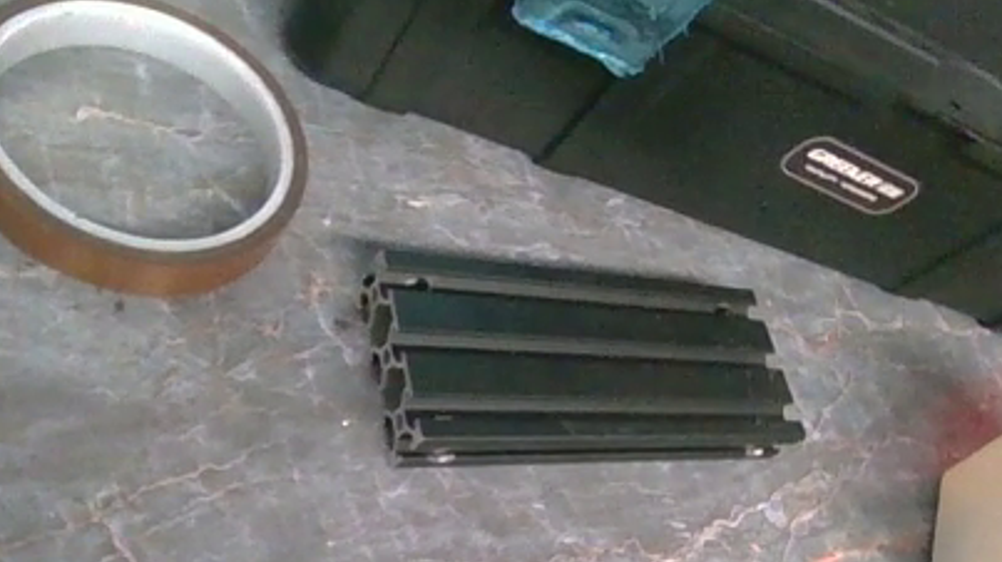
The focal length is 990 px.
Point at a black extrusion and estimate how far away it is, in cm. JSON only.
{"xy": [508, 361], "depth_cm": 28.8}
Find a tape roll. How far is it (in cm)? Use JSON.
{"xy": [65, 18], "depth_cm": 26.5}
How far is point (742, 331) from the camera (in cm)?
34.8
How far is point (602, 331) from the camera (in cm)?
31.3
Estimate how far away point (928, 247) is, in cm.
41.0
